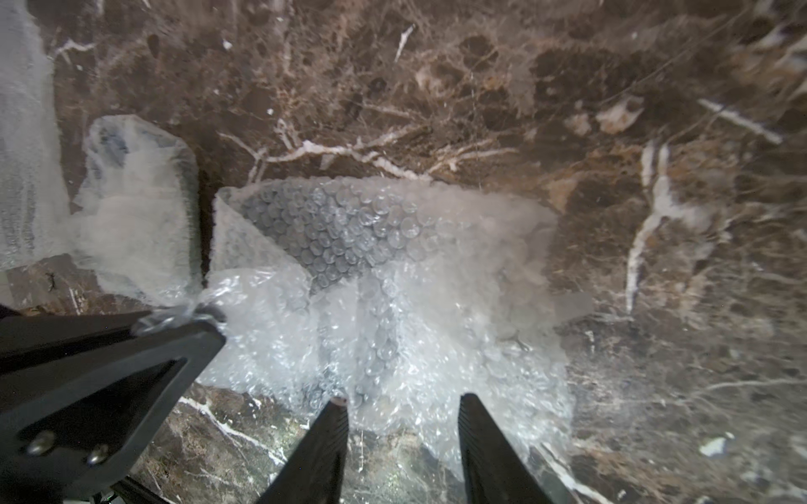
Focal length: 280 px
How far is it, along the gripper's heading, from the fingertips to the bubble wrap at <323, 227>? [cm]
9.1 cm.
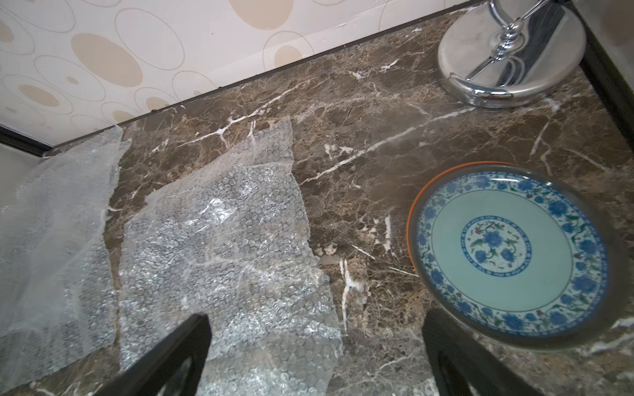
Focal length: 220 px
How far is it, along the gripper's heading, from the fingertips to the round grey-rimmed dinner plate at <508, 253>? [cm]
9.9 cm.
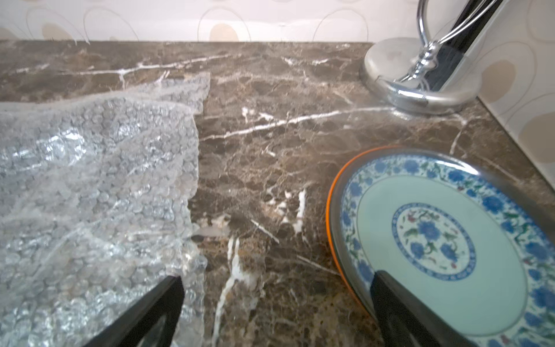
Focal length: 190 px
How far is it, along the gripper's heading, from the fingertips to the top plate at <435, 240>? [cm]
4.4 cm.
